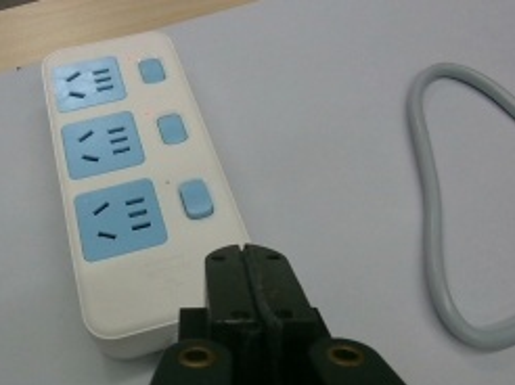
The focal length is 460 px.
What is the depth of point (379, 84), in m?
0.262
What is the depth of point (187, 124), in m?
0.213
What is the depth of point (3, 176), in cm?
23.7
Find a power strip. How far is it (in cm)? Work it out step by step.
Pixel: (151, 210)
Endpoints: (65, 210), (224, 178)
Span in pixels = √((224 - 65)² + (210 - 178)²) = 162 px
True span ≈ 6.8 cm
Depth = focal length × true span / span in pixels = 460 × 6.8 / 162 = 19.3 cm
